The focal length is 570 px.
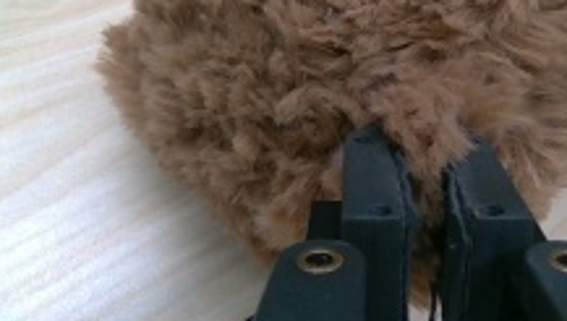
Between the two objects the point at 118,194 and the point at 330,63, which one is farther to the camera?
the point at 118,194

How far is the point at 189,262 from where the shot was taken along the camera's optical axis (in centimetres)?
17.9

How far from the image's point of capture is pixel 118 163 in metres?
0.195

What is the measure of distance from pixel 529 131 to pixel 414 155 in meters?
0.028

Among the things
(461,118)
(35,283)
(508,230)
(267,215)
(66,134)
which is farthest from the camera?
(66,134)

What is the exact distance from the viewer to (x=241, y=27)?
12.2 cm

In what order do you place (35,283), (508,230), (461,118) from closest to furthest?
(508,230), (461,118), (35,283)

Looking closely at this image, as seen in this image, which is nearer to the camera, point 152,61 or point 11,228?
point 152,61

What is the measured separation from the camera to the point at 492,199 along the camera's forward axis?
80 mm

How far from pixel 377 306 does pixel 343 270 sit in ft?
0.044

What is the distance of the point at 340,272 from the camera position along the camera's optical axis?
0.231 feet

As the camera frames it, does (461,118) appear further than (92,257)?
No

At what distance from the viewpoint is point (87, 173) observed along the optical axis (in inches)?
7.56

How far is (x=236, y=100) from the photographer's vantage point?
0.407 ft

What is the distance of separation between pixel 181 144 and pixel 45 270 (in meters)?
0.060

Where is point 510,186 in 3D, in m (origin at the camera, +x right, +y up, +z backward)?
(0.035, -0.004, -0.083)

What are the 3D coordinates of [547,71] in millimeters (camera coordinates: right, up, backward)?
(50, 17, -102)

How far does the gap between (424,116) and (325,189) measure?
0.028 meters

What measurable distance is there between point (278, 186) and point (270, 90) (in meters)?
0.021

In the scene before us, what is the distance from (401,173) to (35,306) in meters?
0.122

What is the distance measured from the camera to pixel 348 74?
0.109 m

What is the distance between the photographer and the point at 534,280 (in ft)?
0.220

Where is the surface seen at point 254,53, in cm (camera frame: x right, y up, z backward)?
(-0.6, 2.3, -12.1)
